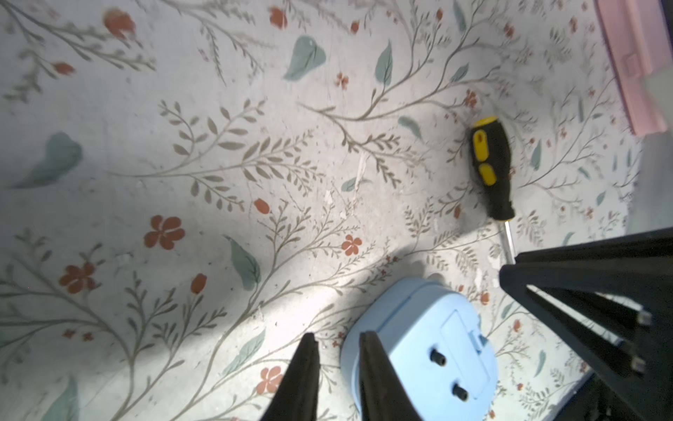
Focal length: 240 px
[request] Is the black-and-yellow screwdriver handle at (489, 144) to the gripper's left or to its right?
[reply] right
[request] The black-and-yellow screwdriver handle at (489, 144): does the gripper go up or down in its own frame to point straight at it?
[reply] up
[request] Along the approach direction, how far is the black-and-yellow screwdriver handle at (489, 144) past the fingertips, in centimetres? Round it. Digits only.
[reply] 12
